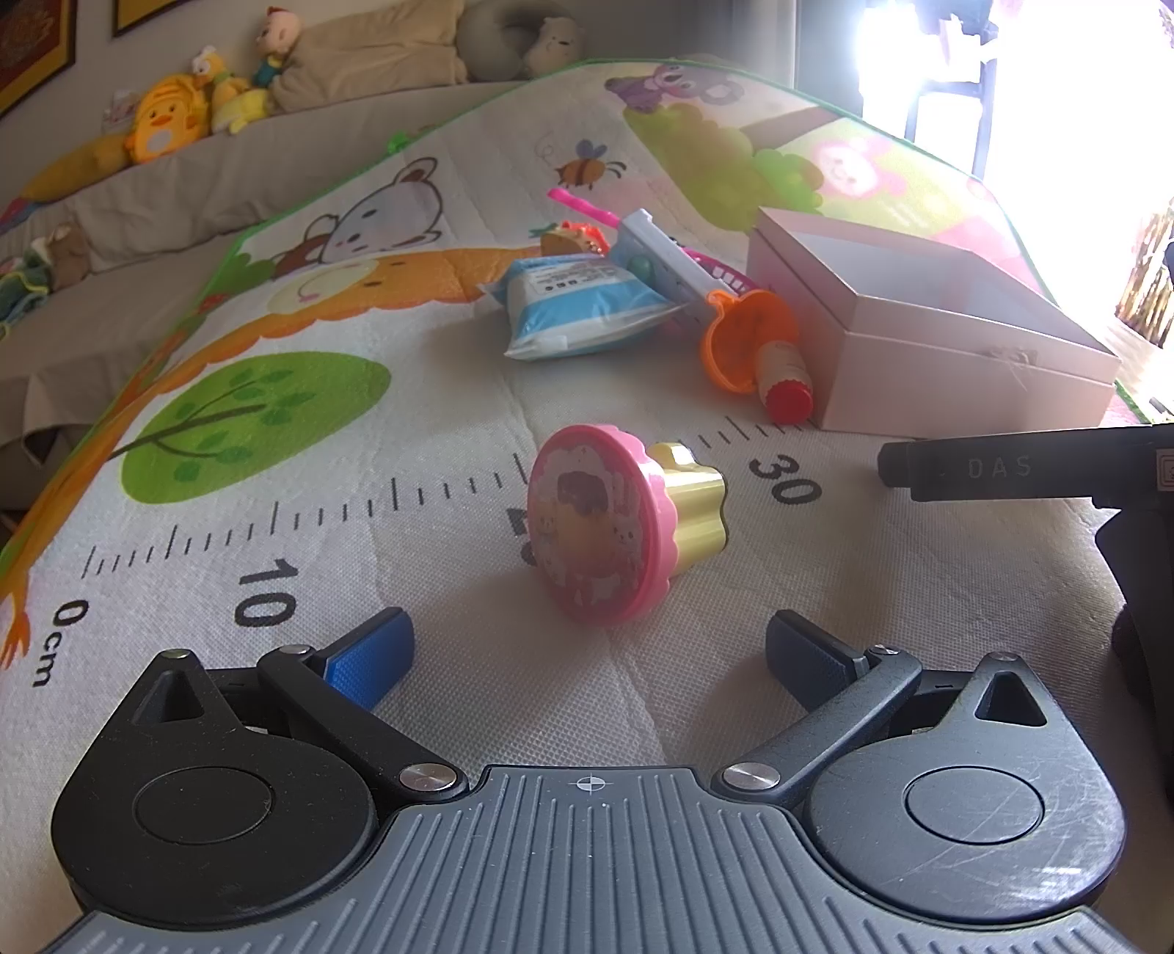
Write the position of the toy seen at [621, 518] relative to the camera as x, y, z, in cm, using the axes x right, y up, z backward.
0.8, -0.8, -13.1
